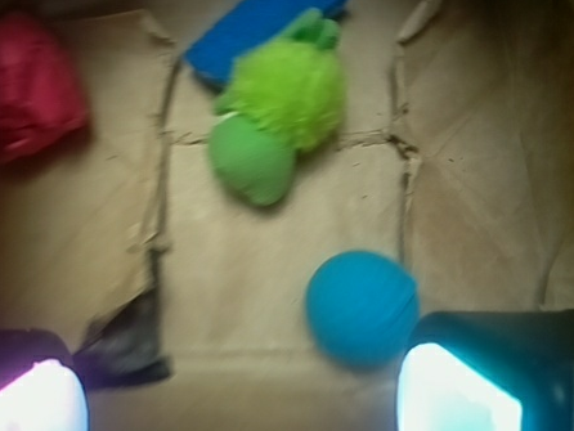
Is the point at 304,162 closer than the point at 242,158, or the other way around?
the point at 242,158

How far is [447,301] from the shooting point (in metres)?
0.175

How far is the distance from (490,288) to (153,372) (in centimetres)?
13.8

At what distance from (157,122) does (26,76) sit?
0.185 feet

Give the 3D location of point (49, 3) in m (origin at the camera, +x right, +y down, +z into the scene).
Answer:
(-0.107, -0.098, 0.175)

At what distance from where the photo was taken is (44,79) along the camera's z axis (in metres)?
0.141

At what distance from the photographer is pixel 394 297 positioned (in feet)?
0.481

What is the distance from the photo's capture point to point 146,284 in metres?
0.156

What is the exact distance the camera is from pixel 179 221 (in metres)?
0.177

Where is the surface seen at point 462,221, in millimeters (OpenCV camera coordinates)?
(71, 3, 182)

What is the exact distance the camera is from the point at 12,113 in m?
0.142

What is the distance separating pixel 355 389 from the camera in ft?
0.550

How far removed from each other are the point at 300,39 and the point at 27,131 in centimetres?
11.2

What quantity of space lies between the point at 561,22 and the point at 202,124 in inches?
5.84

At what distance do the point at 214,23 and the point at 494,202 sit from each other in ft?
0.446

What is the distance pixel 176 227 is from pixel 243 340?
0.054m

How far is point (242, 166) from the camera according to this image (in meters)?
0.155

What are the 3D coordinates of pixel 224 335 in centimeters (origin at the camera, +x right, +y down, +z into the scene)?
(-2.5, 4.9, 17.1)

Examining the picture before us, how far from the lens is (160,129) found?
0.180 meters
